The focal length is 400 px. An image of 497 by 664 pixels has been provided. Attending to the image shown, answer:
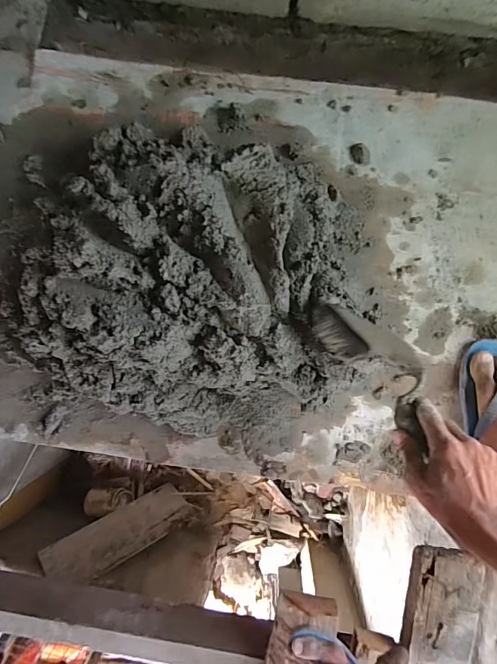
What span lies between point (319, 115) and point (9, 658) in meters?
2.633

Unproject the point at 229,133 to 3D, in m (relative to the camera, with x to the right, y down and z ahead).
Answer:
(-0.029, -0.310, 0.618)

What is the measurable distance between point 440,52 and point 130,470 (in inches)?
103.75

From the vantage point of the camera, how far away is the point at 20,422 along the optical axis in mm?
632

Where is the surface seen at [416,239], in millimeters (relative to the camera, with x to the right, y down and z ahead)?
(254, -139, 595)

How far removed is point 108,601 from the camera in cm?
79.2

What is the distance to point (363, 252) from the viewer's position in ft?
1.948

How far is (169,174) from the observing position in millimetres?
537

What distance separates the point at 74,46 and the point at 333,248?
0.689 m

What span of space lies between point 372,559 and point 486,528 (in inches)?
76.03

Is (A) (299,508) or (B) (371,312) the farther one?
(A) (299,508)

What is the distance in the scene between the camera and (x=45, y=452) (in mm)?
2495

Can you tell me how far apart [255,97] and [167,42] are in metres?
0.332

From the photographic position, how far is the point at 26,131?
24.95 inches

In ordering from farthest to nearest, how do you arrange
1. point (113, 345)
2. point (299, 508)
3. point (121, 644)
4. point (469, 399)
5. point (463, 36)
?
point (299, 508) > point (121, 644) > point (463, 36) > point (469, 399) > point (113, 345)

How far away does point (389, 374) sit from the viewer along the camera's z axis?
23.24 inches

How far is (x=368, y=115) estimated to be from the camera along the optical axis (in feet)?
2.012

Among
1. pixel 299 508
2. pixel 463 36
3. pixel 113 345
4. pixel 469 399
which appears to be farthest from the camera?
pixel 299 508

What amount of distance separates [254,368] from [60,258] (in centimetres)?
29.8

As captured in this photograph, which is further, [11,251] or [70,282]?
[11,251]

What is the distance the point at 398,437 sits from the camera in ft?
1.444

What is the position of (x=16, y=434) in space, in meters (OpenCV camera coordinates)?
(-0.374, 0.166, 0.638)

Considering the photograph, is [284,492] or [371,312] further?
[284,492]
